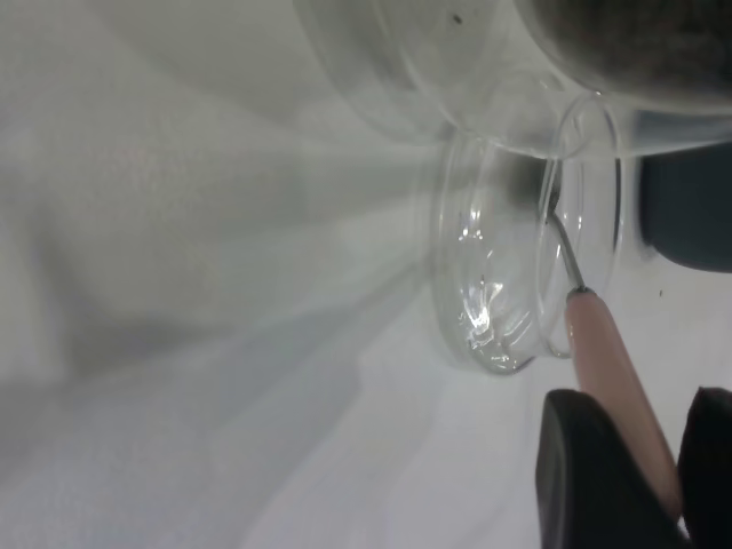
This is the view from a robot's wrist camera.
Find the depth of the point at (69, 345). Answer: about 105 mm
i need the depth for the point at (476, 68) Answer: about 194 mm
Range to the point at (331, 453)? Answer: about 163 mm
